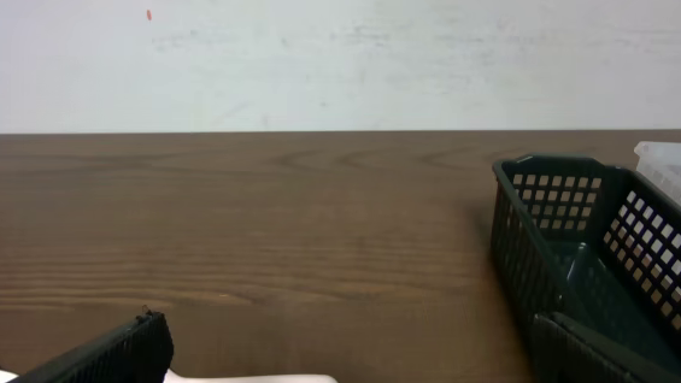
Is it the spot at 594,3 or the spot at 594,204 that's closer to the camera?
the spot at 594,204
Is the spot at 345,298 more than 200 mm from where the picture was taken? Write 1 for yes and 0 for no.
1
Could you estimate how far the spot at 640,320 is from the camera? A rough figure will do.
around 294 mm
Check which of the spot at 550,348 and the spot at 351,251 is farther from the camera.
the spot at 351,251
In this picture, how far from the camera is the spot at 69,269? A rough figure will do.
around 347 mm
